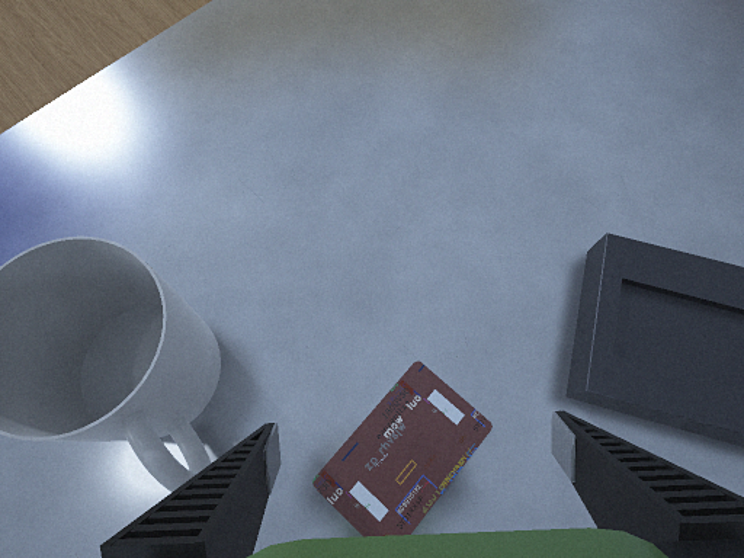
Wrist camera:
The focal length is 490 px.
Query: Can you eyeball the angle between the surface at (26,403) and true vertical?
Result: around 2°
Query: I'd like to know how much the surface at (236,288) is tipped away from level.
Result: around 0°
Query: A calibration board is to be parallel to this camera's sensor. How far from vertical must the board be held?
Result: around 70°
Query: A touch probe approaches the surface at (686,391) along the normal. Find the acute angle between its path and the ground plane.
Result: around 90°
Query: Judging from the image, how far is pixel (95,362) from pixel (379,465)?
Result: around 16.4 cm
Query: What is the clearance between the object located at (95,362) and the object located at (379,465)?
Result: around 5.1 cm
